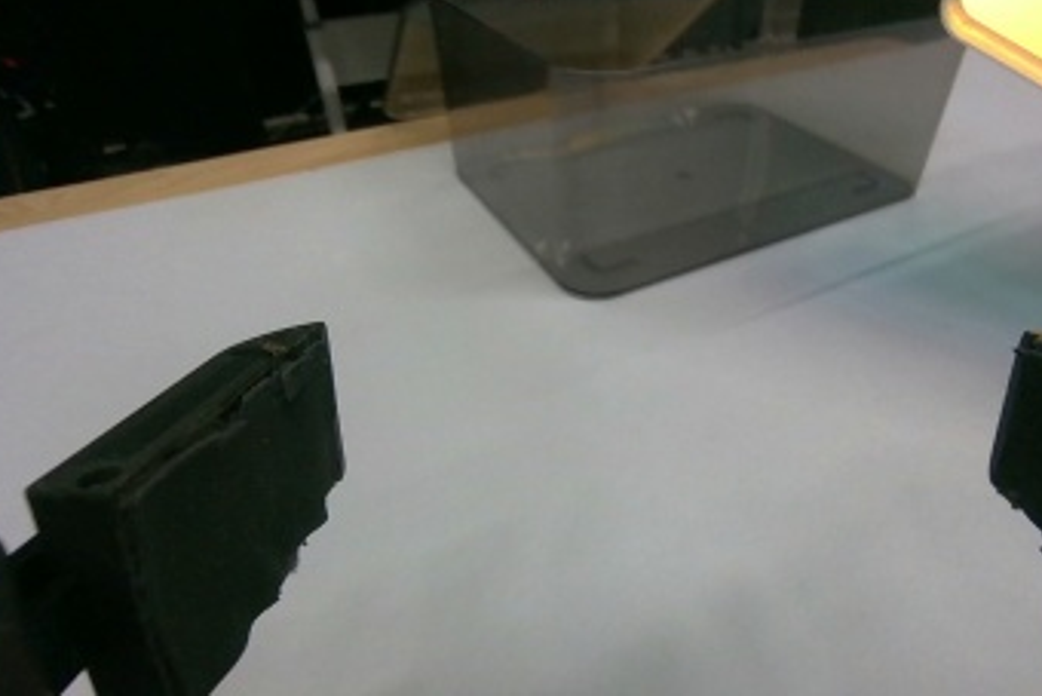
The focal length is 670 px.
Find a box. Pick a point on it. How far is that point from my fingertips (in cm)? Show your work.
Where the fingertips would meet: at (660, 372), depth ≈ 11.4 cm
Box: at (697, 105), depth ≈ 25.7 cm
Ahead = object depth − fingertip depth = 25.7 − 11.4 = 14.3 cm
Right of the fingertips ≈ 2.6 cm
Down from the fingertips ≈ -9.4 cm
Distance = √(ahead² + right² + down²) = √(14.3² + 2.6² + (-9.4)²) = 17.3 cm
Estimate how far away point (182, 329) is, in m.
0.275
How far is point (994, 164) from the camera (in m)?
0.408
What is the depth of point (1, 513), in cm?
20.5
